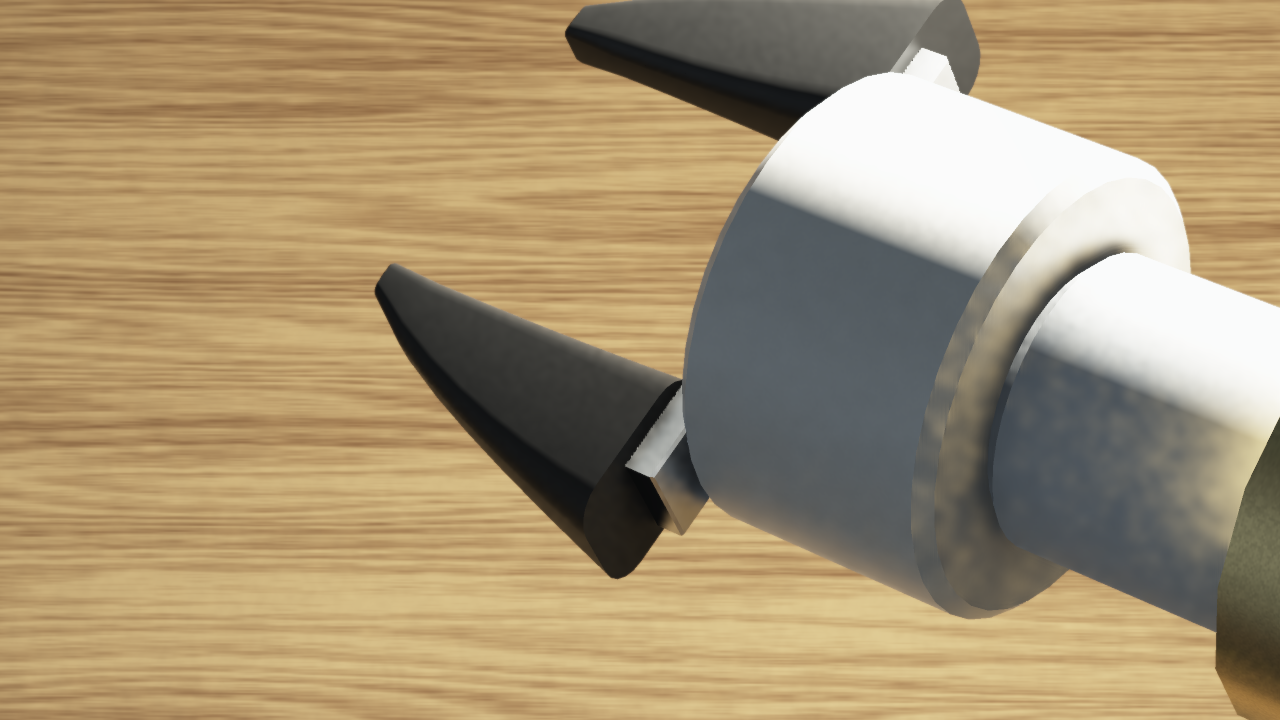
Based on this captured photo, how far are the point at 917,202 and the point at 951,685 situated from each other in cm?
47.0

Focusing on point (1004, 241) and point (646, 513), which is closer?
point (1004, 241)

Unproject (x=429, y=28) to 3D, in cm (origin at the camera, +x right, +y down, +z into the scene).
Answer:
(-6.2, -9.7, 126.9)

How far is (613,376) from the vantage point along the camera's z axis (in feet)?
2.33

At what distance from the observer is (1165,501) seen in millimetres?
657

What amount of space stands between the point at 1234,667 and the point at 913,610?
1.627 ft

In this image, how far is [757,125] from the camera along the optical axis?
0.75 metres

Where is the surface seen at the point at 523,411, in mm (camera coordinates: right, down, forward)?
(-19, 9, 714)

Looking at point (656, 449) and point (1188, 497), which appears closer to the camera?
point (1188, 497)

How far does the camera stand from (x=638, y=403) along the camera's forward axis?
2.309 feet

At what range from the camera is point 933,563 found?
0.68m

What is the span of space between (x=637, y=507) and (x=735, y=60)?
0.279ft

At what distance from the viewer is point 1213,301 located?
2.204 feet

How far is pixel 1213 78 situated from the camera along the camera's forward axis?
125.1 centimetres

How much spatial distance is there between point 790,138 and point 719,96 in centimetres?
5.9

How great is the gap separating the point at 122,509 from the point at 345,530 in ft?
0.20

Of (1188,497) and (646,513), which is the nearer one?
(1188,497)

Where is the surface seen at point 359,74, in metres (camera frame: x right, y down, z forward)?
(-0.082, -0.083, 1.259)

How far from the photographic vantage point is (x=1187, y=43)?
4.132ft

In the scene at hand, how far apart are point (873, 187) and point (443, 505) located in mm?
501

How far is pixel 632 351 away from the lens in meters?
1.20
